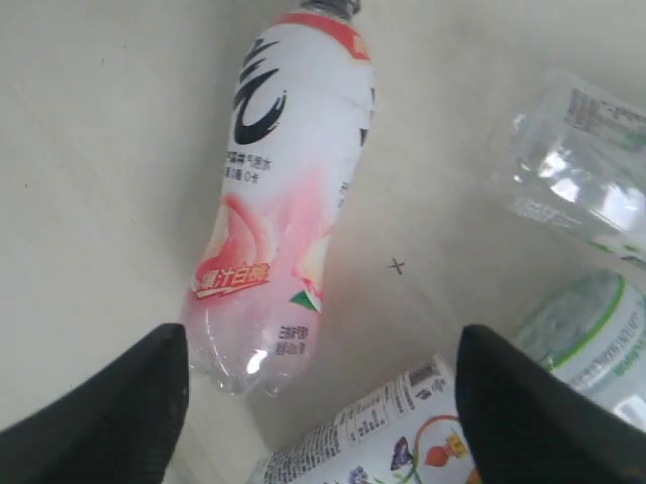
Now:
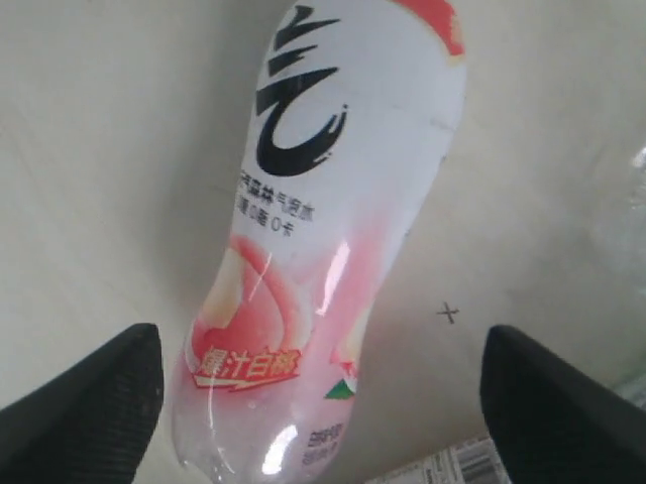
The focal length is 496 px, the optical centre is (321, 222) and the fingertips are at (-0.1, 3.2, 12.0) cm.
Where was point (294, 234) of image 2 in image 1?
[259, 181]
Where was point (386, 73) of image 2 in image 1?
[310, 69]
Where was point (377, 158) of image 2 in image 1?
[310, 124]
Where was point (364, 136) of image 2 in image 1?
[300, 110]
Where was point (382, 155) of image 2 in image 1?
[313, 122]
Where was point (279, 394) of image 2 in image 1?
[255, 295]
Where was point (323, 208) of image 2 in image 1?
[277, 160]
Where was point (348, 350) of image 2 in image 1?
[306, 269]
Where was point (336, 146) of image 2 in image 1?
[281, 118]
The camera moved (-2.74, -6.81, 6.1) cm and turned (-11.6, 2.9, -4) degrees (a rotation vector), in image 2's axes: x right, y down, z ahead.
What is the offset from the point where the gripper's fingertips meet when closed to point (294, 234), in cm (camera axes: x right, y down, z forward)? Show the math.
In image 1: (259, 181)
Lens distortion: small
Without the rotation = (259, 181) rotated by (11.6, -2.9, 4) degrees = (237, 71)
Shift in y = 71 - 234 = -163 px
Pixels from centre = 71 - 222 = -151 px
Depth = (focal length * move down - pixels from centre * move ahead) / shift = (496 * (-6.81) - (-151) * 6.1) / (-163) = (-3377.76 - (-921.1)) / (-163) = -2456.66 / (-163) = 15.1 cm
Right of the camera = (x - centre x) * depth / focal length = (294 - 321) * 15.1 / 496 = -0.8 cm
Down from the camera = (y - centre y) * depth / focal length = (234 - 222) * 15.1 / 496 = 0.4 cm
From the fingertips = (right, down, depth) - fingertips = (-0.8, 0.4, 15.1) - (-0.1, 3.2, 12.0) = (-0.7, -2.8, 3.1) cm
Between the fingers? no
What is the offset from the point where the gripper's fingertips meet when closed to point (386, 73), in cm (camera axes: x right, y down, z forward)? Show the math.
In image 1: (310, 69)
Lens distortion: small
Without the rotation = (310, 69) rotated by (11.6, -2.9, 4) degrees = (298, -52)
Shift in y = -52 - 73 = -125 px
Pixels from centre = -52 - 222 = -274 px
Depth = (focal length * move down - pixels from centre * move ahead) / shift = (496 * (-6.81) - (-274) * 6.1) / (-125) = (-3377.76 - (-1671.4)) / (-125) = -1706.36 / (-125) = 13.7 cm
Right of the camera = (x - centre x) * depth / focal length = (386 - 321) * 13.7 / 496 = 1.8 cm
Down from the camera = (y - centre y) * depth / focal length = (73 - 222) * 13.7 / 496 = -4.1 cm
From the fingertips = (right, down, depth) - fingertips = (1.8, -4.1, 13.7) - (-0.1, 3.2, 12.0) = (1.9, -7.3, 1.7) cm
Between the fingers? no
